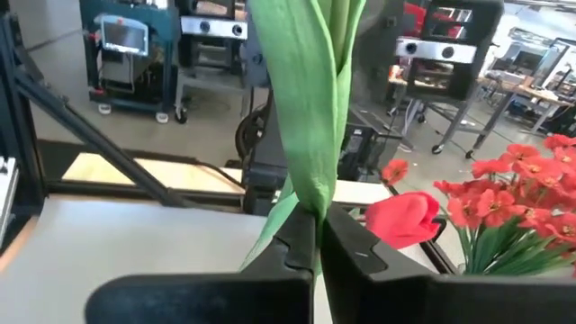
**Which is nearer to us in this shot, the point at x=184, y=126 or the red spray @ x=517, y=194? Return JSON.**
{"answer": "red spray @ x=517, y=194"}

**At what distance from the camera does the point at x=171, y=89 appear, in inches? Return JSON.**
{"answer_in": 93.0}

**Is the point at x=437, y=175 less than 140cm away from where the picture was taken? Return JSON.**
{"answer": false}

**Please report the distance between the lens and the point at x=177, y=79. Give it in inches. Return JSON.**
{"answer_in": 91.8}

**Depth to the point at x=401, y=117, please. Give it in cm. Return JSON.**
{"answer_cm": 370.6}

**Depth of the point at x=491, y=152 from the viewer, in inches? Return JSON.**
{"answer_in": 144.5}

